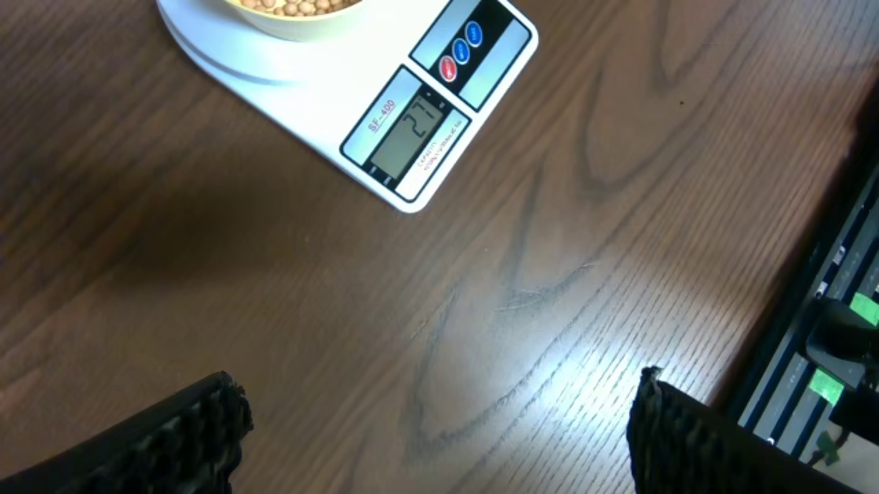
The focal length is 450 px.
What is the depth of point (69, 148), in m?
0.27
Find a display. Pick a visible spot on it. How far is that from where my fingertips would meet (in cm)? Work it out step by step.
Where the fingertips would meet: at (438, 405), depth ≈ 9.5 cm
Display: at (416, 124), depth ≈ 27.6 cm
Forward = object depth − fingertip depth = 27.6 − 9.5 = 18.1 cm
Right of the fingertips ≈ -1.5 cm
Down from the fingertips ≈ -11.0 cm
Distance = √(forward² + right² + down²) = √(18.1² + (-1.5)² + (-11.0)²) = 21.2 cm
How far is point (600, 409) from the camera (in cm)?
30.3
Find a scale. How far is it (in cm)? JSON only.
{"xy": [386, 93], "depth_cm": 27.1}
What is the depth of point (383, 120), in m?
0.27
